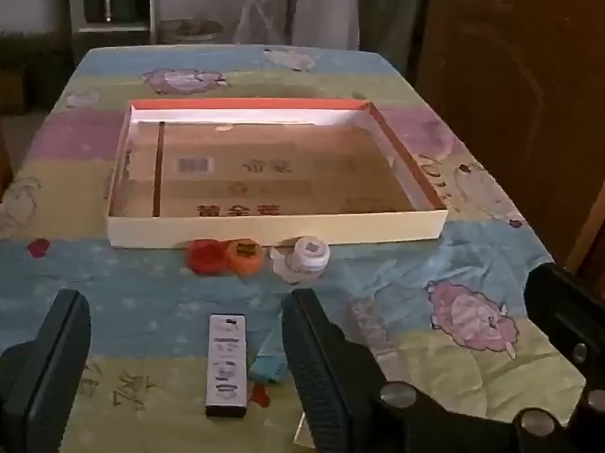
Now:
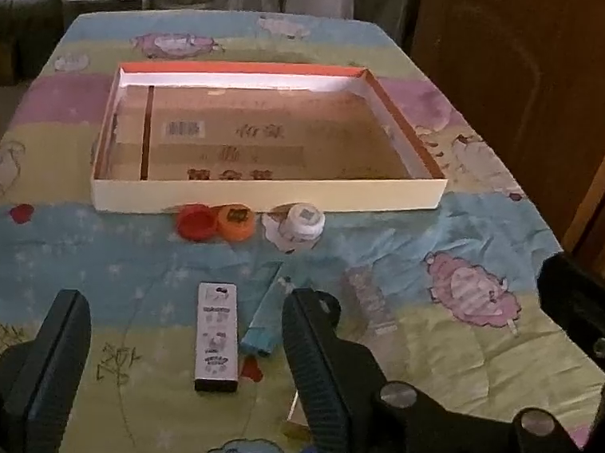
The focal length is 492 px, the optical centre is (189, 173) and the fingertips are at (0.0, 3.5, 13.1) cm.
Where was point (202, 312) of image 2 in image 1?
[213, 342]
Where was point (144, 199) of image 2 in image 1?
[157, 235]
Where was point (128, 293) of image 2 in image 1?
[142, 325]
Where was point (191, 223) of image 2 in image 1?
[202, 257]
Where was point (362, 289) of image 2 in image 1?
[364, 318]
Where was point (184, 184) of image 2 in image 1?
[195, 220]
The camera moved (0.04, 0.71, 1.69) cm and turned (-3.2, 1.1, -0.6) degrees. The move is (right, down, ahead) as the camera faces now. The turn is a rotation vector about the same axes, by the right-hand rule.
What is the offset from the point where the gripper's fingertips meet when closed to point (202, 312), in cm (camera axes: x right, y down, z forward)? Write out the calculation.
Same point in image 1: (213, 342)
Lens distortion: small
Corrected for the turn = (213, 342) rotated by (3.2, -1.1, 0.6) degrees = (202, 312)
Disparity in x = 202 - 202 = 0 px, too small to triangulate
Estimated depth ≈ 30.3 cm
Right of the camera ≈ 0.9 cm
Down from the camera ≈ 8.8 cm
From the fingertips = (right, down, depth) - fingertips = (0.9, 8.8, 30.3) - (0.0, 3.5, 13.1) = (0.9, 5.3, 17.2) cm
Between the fingers? no
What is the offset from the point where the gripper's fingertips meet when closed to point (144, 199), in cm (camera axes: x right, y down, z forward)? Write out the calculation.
Same point in image 1: (157, 235)
Lens distortion: small
Corrected for the turn = (157, 235) rotated by (3.2, -1.1, 0.6) degrees = (147, 207)
Disparity in y = 207 - 199 = 8 px, too small to triangulate
Estimated depth ≈ 38.3 cm
Right of the camera = (x - centre x) · depth / focal length = (144 - 189) · 38.3 / 492 = -3.5 cm
Down from the camera = (y - centre y) · depth / focal length = (199 - 173) · 38.3 / 492 = 2.0 cm
From the fingertips = (right, down, depth) - fingertips = (-3.5, 2.0, 38.3) - (0.0, 3.5, 13.1) = (-3.5, -1.5, 25.2) cm
Between the fingers? no
